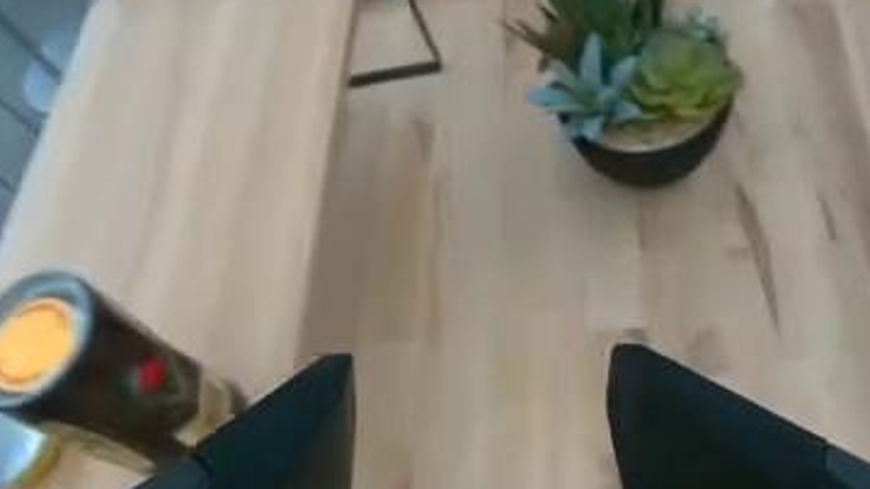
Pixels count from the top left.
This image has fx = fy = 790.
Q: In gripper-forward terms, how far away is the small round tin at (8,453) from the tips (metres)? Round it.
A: 0.20 metres
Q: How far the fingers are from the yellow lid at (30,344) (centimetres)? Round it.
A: 19 centimetres
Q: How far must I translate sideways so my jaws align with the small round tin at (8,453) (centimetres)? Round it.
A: 19 centimetres to the left
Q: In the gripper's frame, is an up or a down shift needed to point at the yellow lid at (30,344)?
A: down
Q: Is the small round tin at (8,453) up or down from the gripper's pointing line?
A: down
